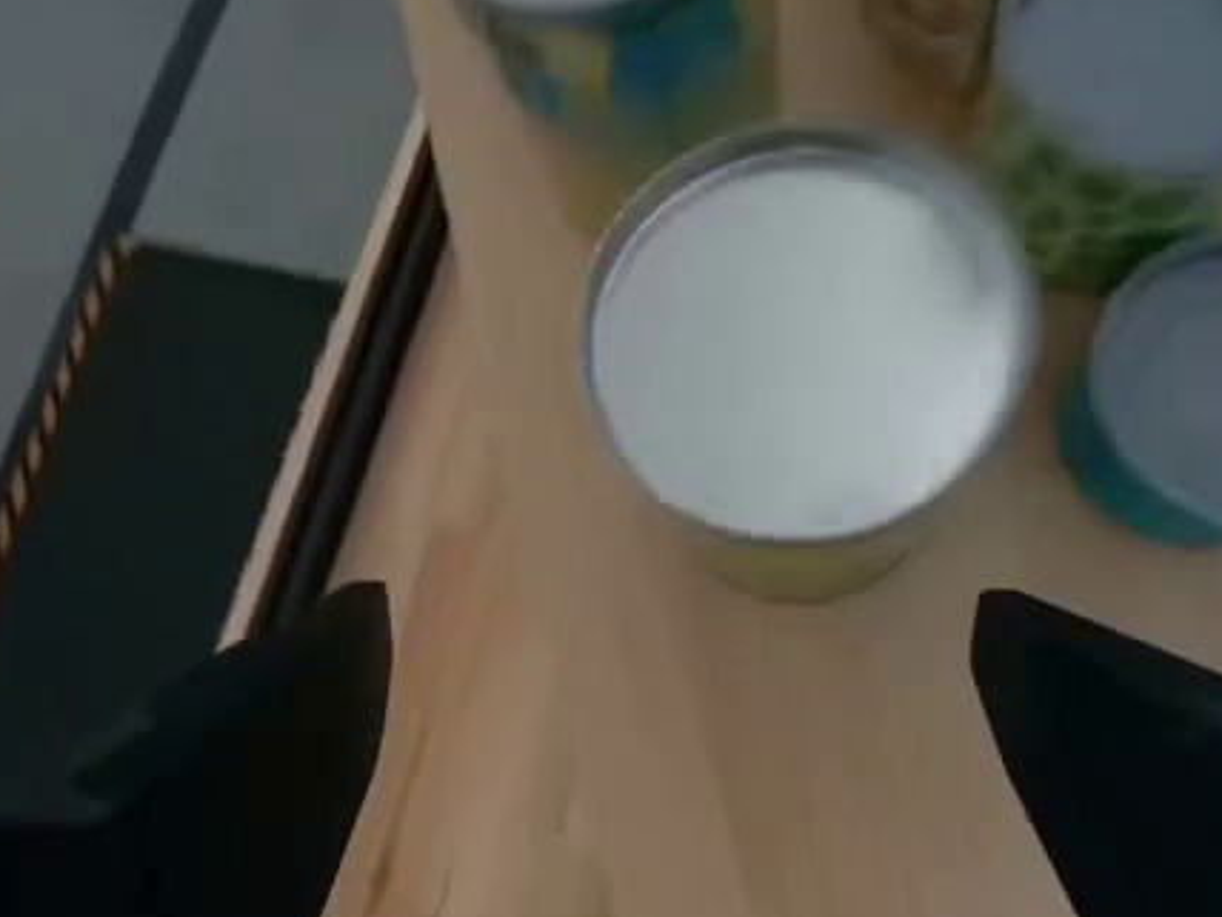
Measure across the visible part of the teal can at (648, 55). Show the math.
Real size ≈ 6.1 cm
Edge pixels: (495, 55), (772, 55)
Size in pixels = 772 − 495 = 277 px
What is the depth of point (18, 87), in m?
1.680
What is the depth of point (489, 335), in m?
0.259
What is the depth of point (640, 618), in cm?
23.3
